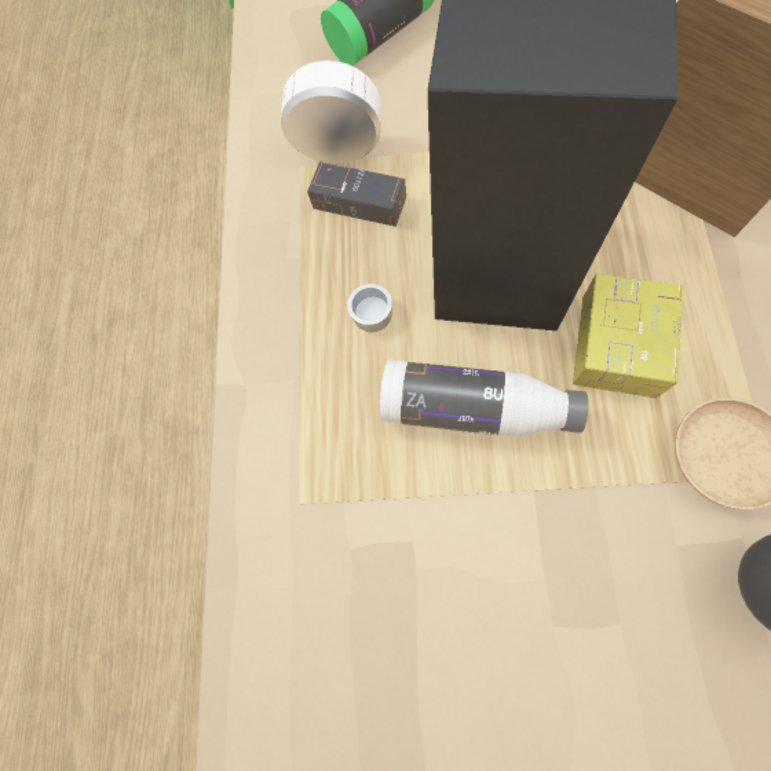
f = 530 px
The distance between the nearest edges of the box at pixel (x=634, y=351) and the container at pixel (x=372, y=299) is 0.148 m.
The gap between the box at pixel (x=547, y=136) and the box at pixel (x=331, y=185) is 0.041 m.
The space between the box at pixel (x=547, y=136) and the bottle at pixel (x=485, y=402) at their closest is 0.048 m.
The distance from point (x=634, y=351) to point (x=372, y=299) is 0.204 m.
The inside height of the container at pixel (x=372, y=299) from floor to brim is 0.015 m.
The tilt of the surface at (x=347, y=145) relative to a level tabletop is 90 degrees.
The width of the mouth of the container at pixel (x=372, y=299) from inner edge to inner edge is 0.029 m.
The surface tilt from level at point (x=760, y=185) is 90 degrees.
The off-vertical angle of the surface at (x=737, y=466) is 90 degrees.
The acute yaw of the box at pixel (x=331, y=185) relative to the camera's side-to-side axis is 18 degrees.
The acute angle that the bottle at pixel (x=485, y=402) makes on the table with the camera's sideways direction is 8 degrees.
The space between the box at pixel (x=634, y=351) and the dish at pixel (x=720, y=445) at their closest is 0.021 m.
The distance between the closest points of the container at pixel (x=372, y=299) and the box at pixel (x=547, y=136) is 0.034 m.
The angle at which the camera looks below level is 72 degrees.
